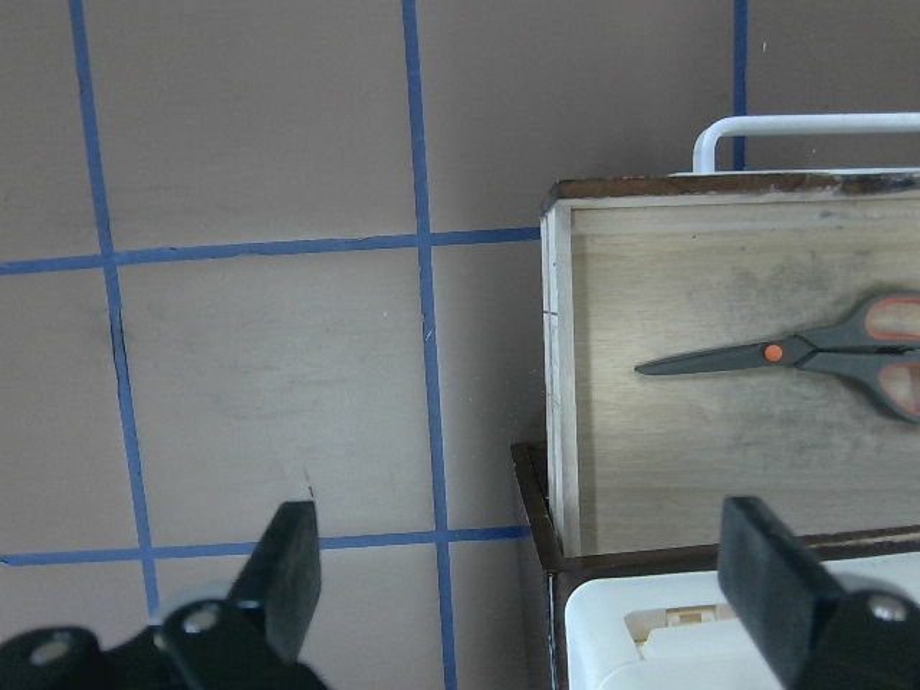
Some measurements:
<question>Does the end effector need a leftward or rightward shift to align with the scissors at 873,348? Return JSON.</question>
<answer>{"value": "right"}</answer>
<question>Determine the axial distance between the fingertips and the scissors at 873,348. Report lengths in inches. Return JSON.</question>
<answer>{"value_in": 9.7}</answer>
